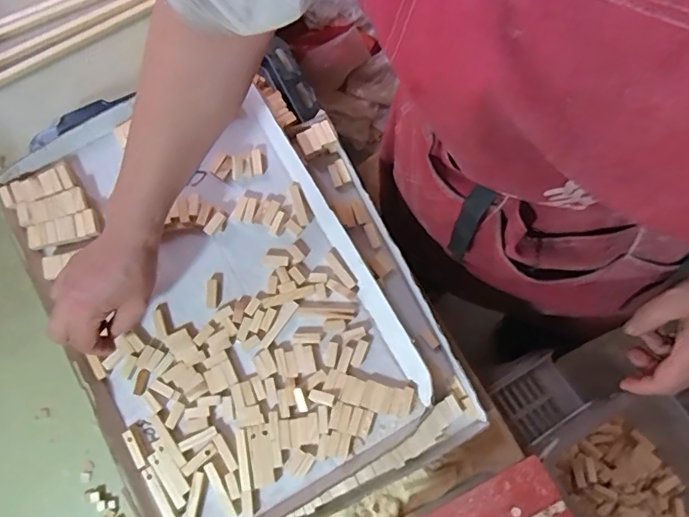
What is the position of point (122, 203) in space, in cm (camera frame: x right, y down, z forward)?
(-19.4, -4.7, 42.4)

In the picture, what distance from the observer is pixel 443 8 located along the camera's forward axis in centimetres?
24.7

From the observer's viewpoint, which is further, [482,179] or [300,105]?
[300,105]

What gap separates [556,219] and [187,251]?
37.0 cm

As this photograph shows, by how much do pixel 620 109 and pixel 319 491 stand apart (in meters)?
0.427

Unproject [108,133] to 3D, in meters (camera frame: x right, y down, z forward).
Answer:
(-0.273, -0.143, 0.561)

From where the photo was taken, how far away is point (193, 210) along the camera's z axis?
1.746ft

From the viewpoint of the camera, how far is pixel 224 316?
52.9 centimetres

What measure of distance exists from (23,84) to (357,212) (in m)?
0.508

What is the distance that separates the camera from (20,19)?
2.265 ft

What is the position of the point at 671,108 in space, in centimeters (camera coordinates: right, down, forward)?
(14.6, -6.7, 23.5)

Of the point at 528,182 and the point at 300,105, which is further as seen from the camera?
the point at 300,105

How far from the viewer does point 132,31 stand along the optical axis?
2.302 ft

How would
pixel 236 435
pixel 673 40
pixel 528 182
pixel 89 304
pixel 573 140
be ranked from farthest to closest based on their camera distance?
pixel 236 435 > pixel 89 304 > pixel 528 182 > pixel 573 140 > pixel 673 40

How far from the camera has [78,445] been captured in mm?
540

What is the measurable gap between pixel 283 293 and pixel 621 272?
0.322m

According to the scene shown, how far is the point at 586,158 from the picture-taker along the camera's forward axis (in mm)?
271

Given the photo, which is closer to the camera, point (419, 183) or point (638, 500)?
point (419, 183)

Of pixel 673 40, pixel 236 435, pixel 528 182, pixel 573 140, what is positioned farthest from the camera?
pixel 236 435

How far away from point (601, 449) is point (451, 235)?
0.379 metres

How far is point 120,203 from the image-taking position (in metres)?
0.424

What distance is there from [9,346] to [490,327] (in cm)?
105.4

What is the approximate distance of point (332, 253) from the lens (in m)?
0.558
